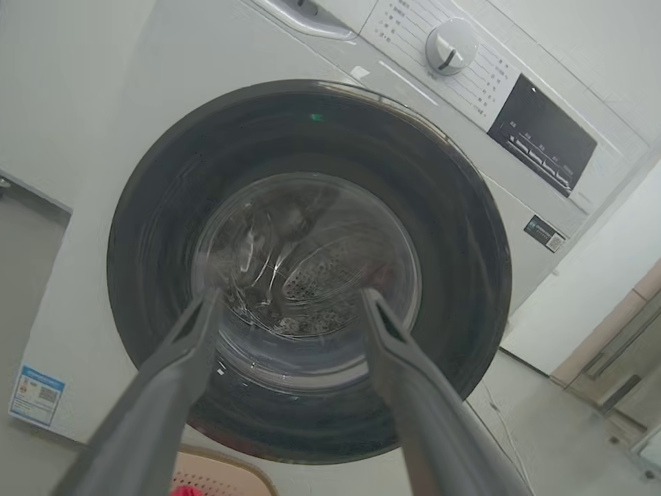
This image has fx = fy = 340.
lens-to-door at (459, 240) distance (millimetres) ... 400
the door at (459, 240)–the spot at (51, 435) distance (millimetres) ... 681
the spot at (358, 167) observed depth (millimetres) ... 394
